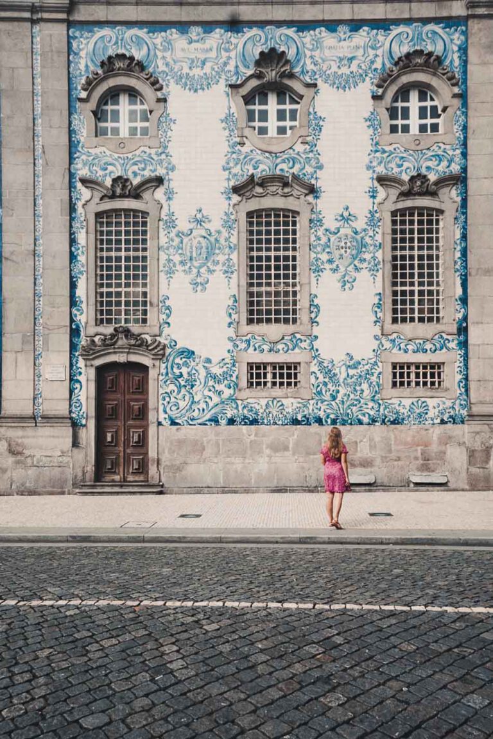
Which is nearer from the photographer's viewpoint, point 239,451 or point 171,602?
point 171,602

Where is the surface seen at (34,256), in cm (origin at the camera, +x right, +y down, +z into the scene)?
(-459, -246, 1450)

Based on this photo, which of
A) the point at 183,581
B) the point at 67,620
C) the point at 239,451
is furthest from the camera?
the point at 239,451

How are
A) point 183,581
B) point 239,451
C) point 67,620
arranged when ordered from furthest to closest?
point 239,451 → point 183,581 → point 67,620

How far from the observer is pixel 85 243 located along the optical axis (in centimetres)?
1460

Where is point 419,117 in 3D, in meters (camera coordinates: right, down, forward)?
(3.82, -5.58, 14.76)

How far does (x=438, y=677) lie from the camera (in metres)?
4.53

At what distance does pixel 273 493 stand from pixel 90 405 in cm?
434

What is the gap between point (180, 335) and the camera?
571 inches

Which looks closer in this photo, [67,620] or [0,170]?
[67,620]

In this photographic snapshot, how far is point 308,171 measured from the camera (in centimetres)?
1459

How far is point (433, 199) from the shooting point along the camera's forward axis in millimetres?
14461

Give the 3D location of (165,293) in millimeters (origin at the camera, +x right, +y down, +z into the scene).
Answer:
(-1757, -1659, 14578)

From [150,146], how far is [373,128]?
16.1 ft

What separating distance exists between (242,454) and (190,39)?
30.0 feet

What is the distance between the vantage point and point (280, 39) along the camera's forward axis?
1467 cm

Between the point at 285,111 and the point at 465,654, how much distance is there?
41.5 feet

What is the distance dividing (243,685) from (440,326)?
1128 cm

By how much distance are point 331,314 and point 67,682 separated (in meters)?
11.0

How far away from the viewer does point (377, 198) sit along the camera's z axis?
14.5 meters

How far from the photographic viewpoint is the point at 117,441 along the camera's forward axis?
47.6 ft

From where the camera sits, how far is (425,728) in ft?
12.7

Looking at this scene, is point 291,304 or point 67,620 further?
point 291,304
